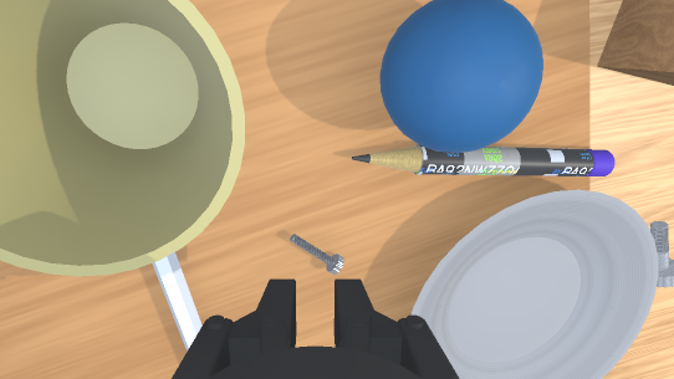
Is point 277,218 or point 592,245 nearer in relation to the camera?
point 277,218

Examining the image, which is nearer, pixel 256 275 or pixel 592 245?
pixel 256 275

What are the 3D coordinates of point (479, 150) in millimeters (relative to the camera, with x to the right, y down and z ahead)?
(64, -17, 193)

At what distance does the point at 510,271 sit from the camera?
0.232 metres

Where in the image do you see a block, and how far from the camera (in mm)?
(663,39), 178 mm

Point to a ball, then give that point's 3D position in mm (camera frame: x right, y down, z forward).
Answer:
(461, 72), at (39, -36, 132)

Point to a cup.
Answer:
[71,116]

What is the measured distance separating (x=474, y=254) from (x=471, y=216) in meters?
0.019

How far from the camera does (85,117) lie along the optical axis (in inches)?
6.01

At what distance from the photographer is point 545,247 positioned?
9.14 inches

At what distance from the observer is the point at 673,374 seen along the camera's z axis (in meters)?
0.309

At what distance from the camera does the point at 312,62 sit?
172 millimetres

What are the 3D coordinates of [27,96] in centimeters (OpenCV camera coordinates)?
(-9.6, -2.9, 12.5)

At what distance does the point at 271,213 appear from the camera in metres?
0.189

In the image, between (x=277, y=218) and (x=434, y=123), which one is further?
(x=277, y=218)

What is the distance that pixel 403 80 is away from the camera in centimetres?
14.3

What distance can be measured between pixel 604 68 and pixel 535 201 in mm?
74

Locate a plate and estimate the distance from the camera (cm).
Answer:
(541, 300), 24.5 cm

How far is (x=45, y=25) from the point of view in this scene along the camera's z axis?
4.64 inches

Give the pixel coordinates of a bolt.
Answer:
(321, 255)

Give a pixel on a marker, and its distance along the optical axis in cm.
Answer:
(498, 162), 19.5 cm

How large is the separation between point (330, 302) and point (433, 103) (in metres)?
0.120

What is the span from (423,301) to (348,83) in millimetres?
108
